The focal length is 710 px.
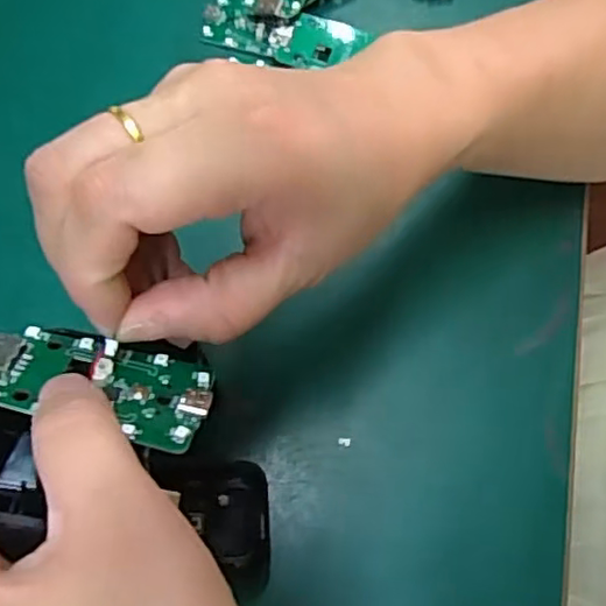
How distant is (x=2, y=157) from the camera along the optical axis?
364 mm

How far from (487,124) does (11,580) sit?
0.18 metres

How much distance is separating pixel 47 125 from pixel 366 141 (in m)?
0.24

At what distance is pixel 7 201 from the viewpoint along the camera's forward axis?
36.2cm

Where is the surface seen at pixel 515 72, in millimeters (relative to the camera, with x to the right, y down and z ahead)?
(69, -75, 234)

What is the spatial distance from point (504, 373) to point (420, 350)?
3.8 cm

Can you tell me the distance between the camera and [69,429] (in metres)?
0.15

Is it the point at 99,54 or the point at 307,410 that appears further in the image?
the point at 99,54

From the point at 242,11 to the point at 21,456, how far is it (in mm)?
267

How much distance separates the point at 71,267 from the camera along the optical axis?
16.9cm

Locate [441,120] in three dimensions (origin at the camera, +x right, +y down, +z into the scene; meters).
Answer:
(0.042, -0.055, 0.216)

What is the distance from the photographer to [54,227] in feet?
0.56

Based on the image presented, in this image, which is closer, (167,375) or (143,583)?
(143,583)

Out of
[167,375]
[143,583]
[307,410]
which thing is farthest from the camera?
[307,410]

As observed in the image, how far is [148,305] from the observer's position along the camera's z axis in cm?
18.6

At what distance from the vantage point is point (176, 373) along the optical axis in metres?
0.20

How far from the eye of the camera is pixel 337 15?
0.37m

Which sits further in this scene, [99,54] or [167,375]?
[99,54]

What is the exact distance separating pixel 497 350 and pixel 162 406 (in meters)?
0.17

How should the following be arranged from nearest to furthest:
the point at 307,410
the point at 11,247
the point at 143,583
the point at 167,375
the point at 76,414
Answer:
1. the point at 143,583
2. the point at 76,414
3. the point at 167,375
4. the point at 307,410
5. the point at 11,247

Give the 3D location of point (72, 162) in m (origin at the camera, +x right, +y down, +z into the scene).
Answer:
(-0.053, -0.032, 0.166)

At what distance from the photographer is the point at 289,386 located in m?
0.30

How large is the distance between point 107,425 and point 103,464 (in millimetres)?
11
